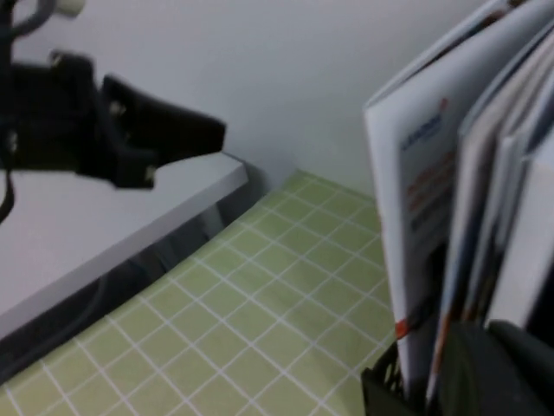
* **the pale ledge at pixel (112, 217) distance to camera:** 73.3 cm
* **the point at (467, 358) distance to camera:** 9.6 cm
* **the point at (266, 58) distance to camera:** 64.1 cm
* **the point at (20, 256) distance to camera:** 70.4 cm
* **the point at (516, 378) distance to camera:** 8.9 cm
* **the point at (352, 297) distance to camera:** 53.4 cm
